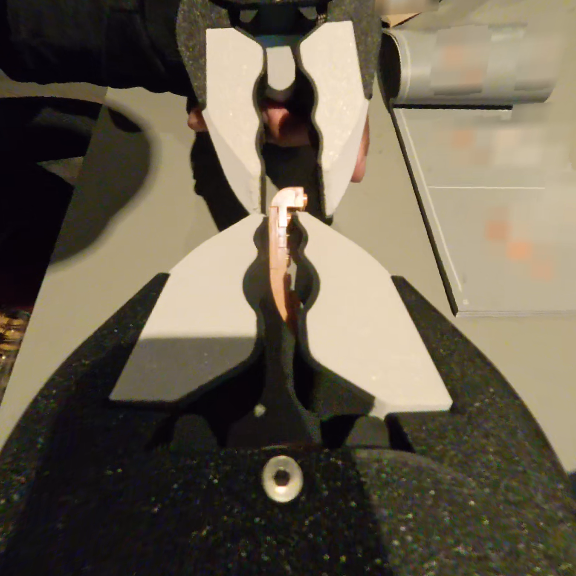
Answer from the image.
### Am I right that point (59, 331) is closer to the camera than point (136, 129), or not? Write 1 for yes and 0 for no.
1

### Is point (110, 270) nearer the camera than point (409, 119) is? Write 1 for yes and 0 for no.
1

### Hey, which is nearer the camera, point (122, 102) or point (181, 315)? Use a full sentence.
In the depth comparison of point (122, 102) and point (181, 315), the closer one is point (181, 315).

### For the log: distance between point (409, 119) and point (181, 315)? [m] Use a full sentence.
The Euclidean distance from point (409, 119) to point (181, 315) measures 0.269 m.

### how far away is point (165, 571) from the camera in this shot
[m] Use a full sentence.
From the viewpoint of this photo, point (165, 571) is 0.046 m away.

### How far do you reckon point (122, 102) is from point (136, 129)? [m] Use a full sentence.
The estimated distance from point (136, 129) to point (122, 102) is 0.039 m.

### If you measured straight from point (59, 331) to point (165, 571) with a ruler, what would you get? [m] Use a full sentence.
A straight line from point (59, 331) to point (165, 571) would be 0.179 m long.

